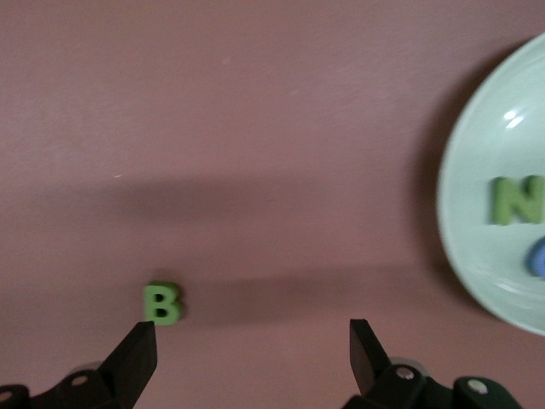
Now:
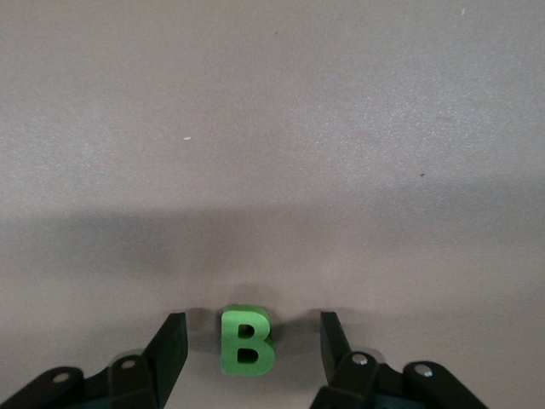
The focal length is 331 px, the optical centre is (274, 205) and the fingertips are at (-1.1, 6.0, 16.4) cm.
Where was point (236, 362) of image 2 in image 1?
[154, 316]
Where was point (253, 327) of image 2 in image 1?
[163, 295]
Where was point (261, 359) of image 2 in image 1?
[170, 314]
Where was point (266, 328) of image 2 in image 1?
[172, 296]
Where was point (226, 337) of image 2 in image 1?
[147, 301]
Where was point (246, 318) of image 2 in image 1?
[158, 290]
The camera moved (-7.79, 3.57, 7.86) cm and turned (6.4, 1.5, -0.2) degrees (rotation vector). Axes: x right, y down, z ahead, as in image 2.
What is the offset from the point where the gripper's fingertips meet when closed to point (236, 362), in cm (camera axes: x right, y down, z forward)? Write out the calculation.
In image 1: (154, 316)
Lens distortion: small
Corrected for the turn = (154, 316) rotated by (-6.4, -1.5, 0.2) degrees = (138, 360)
Shift in x = 138 - 236 = -98 px
Pixels from centre = 138 - 274 = -136 px
Depth = (focal length · move right - pixels from centre · move ahead) / shift = (331 · (-7.79) - (-136) · 7.86) / (-98) = (-2578.49 - (-1068.96)) / (-98) = -1509.53 / (-98) = 15.4 cm
Right of the camera = (x - centre x) · depth / focal length = (236 - 274) · 15.4 / 331 = -1.8 cm
Down from the camera = (y - centre y) · depth / focal length = (362 - 205) · 15.4 / 331 = 7.3 cm
Offset = (right, down, depth) - fingertips = (-1.8, 7.3, 15.4) - (-1.1, 6.0, 16.4) = (-0.7, 1.3, -1.0) cm
Between the fingers? maybe
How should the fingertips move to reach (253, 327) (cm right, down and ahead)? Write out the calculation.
In image 1: (163, 295)
Lens distortion: small
Corrected for the turn = (163, 295) rotated by (-6.4, -1.5, 0.2) degrees = (148, 337)
Shift in x = 148 - 253 = -105 px
Pixels from centre = 148 - 274 = -126 px
Depth = (focal length · move right - pixels from centre · move ahead) / shift = (331 · (-7.79) - (-126) · 7.86) / (-105) = (-2578.49 - (-990.36)) / (-105) = -1588.13 / (-105) = 15.1 cm
Right of the camera = (x - centre x) · depth / focal length = (253 - 274) · 15.1 / 331 = -1.0 cm
Down from the camera = (y - centre y) · depth / focal length = (327 - 205) · 15.1 / 331 = 5.6 cm
Offset = (right, down, depth) - fingertips = (-1.0, 5.6, 15.1) - (-1.1, 6.0, 16.4) = (0.1, -0.4, -1.3) cm
Between the fingers? yes
